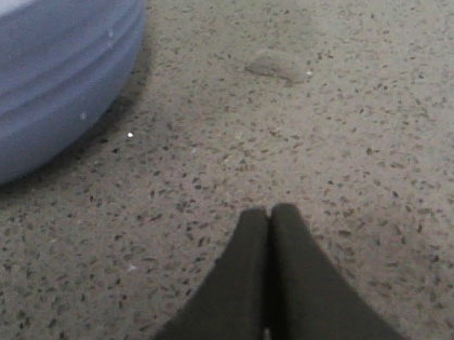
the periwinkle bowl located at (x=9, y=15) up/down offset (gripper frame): up 44 mm
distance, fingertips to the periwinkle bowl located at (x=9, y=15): 88 mm
